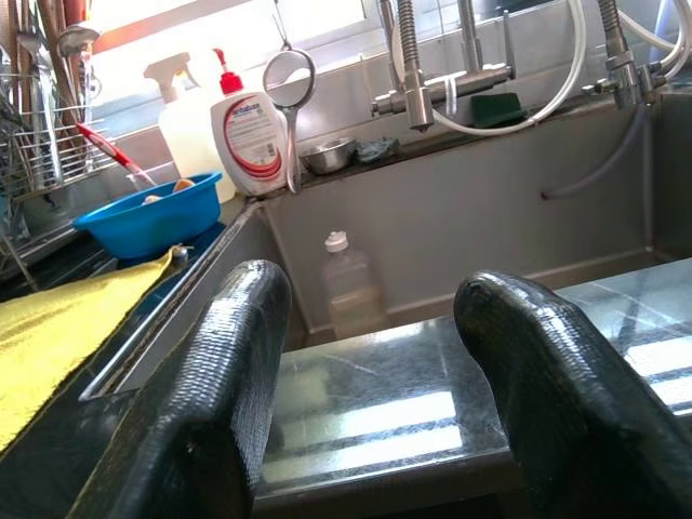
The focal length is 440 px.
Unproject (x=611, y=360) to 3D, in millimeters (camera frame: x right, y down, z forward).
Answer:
(37, 15, 62)

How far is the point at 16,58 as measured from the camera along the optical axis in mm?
499

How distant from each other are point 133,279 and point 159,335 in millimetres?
124

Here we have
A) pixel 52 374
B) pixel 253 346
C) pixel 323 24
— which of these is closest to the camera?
pixel 253 346

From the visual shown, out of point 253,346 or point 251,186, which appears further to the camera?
point 251,186

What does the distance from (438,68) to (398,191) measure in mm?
177

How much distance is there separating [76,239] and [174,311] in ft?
1.336

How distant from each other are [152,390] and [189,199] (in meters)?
0.431

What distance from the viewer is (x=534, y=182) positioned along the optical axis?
59.7cm

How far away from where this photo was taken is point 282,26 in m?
0.590

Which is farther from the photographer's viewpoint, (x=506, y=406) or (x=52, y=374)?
(x=52, y=374)

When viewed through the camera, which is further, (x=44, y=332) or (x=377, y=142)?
(x=377, y=142)

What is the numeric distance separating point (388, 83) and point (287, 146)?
6.66 inches

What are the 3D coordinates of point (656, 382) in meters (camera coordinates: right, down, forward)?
(0.089, 0.037, 0.128)

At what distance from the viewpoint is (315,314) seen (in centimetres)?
66.9

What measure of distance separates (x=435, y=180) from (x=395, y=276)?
0.155m

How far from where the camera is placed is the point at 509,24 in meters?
0.574

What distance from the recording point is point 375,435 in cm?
14.0

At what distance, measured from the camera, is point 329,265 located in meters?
0.577

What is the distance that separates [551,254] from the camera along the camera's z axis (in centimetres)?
63.9

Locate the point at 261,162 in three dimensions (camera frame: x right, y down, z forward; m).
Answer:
(-0.127, -0.129, 0.592)

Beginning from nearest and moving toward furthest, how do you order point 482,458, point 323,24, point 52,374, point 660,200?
point 482,458, point 52,374, point 660,200, point 323,24

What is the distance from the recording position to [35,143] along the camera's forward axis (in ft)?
1.611
